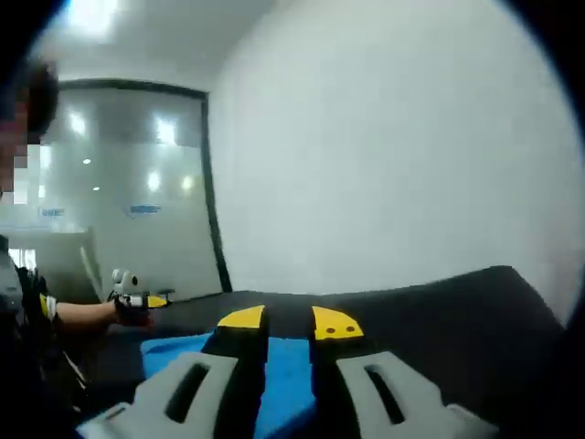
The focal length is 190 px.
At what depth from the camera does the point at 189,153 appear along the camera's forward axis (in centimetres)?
113.7

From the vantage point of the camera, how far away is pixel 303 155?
64.4 centimetres

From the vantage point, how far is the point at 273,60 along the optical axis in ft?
2.365

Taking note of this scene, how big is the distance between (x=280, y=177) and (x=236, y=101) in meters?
0.653

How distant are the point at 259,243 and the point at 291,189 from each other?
1.003 feet

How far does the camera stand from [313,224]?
63.6 centimetres

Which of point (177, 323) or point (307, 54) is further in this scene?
point (307, 54)

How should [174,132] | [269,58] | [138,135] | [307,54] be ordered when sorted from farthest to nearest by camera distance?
1. [174,132]
2. [138,135]
3. [269,58]
4. [307,54]

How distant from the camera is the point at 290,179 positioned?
69.7 cm

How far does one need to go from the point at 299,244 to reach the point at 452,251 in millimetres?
502

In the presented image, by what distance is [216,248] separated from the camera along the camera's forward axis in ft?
3.654

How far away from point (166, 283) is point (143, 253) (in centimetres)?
20.9

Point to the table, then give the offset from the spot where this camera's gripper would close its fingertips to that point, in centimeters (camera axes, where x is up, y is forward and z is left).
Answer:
(439, 302), offset (-9.9, 12.7, -26.3)

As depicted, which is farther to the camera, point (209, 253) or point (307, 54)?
point (209, 253)

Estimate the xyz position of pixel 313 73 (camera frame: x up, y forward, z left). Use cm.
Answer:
(55.0, 57.5, -8.7)

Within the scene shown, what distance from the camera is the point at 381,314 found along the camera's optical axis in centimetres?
31.5

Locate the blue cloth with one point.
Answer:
(288, 384)

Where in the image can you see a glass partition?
(128, 210)

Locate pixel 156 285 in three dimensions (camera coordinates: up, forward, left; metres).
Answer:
(-0.361, 0.818, 0.727)

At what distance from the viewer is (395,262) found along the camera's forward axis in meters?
0.450
